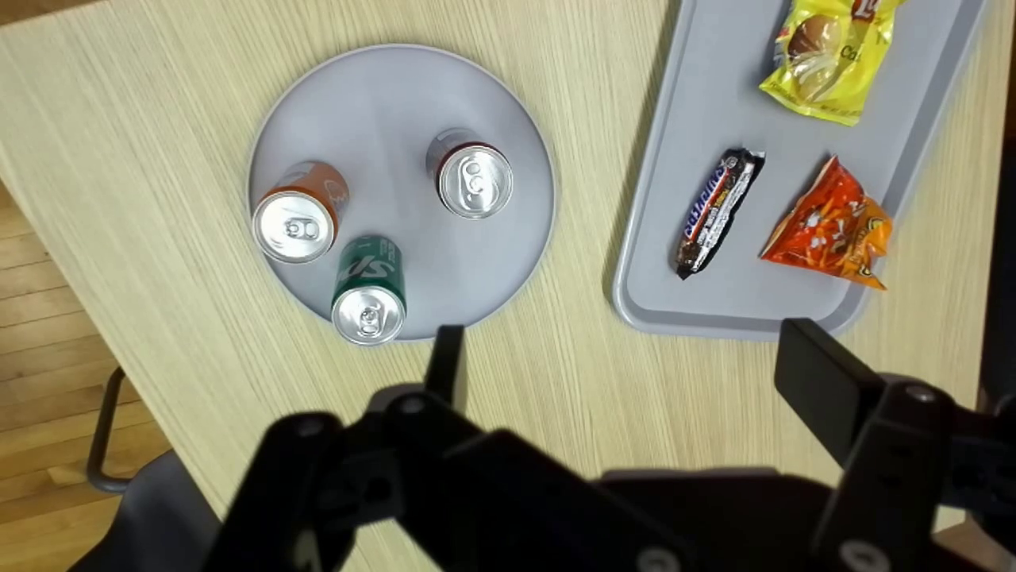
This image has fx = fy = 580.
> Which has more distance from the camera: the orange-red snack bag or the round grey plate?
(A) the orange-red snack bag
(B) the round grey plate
(A)
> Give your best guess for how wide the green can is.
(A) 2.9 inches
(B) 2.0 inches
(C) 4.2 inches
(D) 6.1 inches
(B)
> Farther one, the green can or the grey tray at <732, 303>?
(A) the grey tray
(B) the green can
(A)
